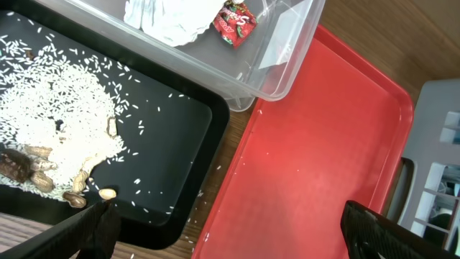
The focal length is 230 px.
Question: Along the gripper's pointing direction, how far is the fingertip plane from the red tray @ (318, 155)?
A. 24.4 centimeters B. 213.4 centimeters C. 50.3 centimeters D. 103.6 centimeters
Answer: A. 24.4 centimeters

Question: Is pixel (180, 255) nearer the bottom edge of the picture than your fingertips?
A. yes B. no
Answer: A. yes

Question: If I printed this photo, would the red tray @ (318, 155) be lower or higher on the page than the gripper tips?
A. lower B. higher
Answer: B. higher

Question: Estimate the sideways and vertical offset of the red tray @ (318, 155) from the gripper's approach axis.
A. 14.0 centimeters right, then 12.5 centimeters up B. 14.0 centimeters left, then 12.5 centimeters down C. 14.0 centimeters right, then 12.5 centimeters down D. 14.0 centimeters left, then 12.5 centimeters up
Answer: C. 14.0 centimeters right, then 12.5 centimeters down

